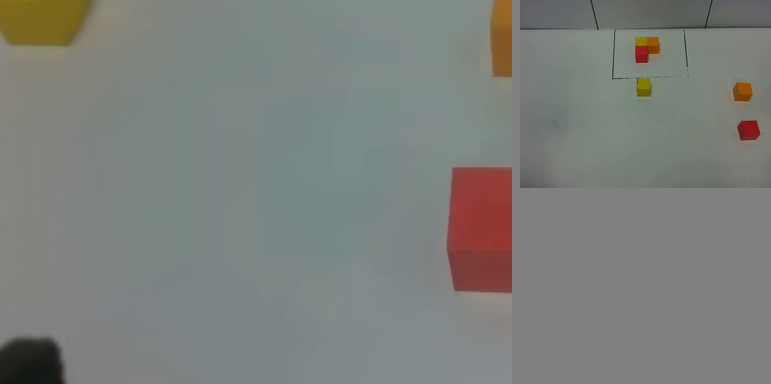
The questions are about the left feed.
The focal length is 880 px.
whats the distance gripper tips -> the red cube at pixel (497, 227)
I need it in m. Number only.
0.252

